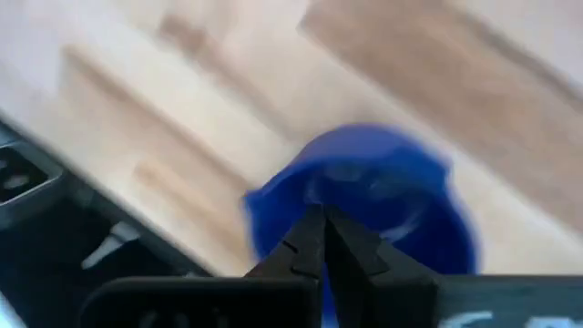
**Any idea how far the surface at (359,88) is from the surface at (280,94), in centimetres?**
Roughly 4.0 cm.

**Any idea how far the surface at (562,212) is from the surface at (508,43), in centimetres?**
Roughly 8.3 cm.

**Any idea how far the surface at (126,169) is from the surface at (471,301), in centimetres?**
Roughly 22.5 cm.

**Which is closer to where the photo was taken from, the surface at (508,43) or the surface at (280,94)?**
The surface at (508,43).

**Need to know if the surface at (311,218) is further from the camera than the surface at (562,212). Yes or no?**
No.

